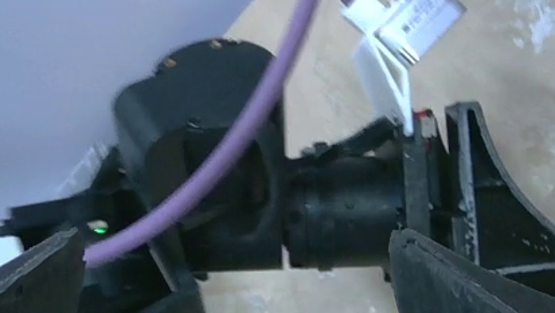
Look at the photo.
[request] Not the pixel distance, the real one: how far is the point at (46, 69) from the point at (485, 113)?
A) 17.9cm
B) 36.4cm
C) 74.3cm
[reply] B
[request] Distance, the point at (7, 293) to the point at (28, 159)?
A) 83.3cm
B) 51.5cm
[reply] B
[request] What distance separates the point at (124, 207) from the camera?
A) 16.6cm
B) 27.5cm
[reply] B
[request] Depth to the point at (7, 293), please.
A) 19.6cm
B) 9.4cm
[reply] B
[request] Distance from camera: which is greater, the point at (485, 113) or the point at (46, 69)?
A) the point at (46, 69)
B) the point at (485, 113)
[reply] A
